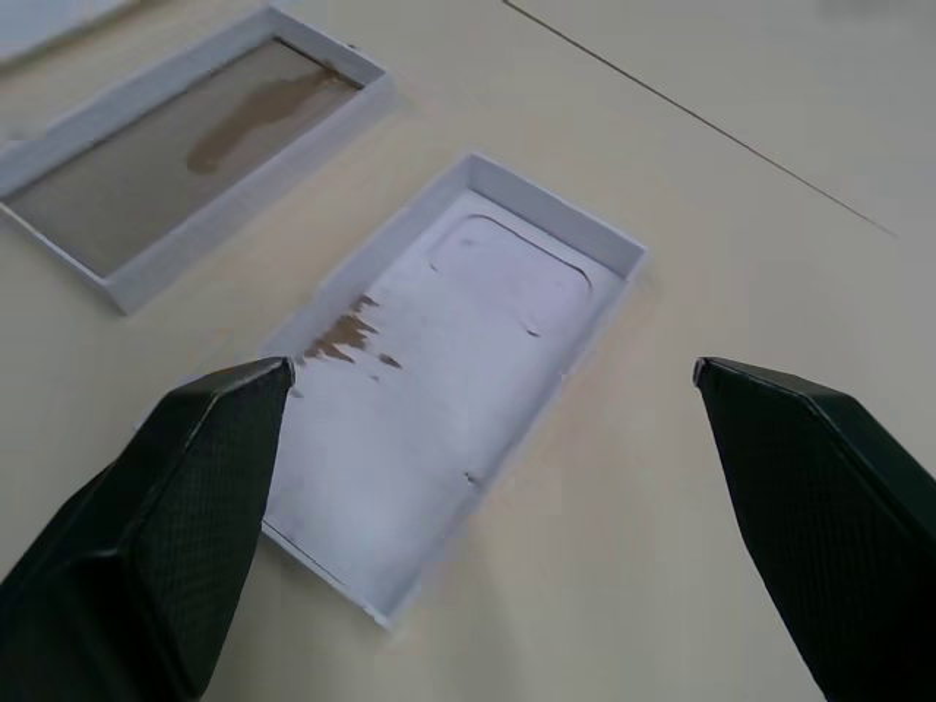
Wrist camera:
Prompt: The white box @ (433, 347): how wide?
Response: about 3.9 inches

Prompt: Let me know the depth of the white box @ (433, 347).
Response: about 9.4 inches

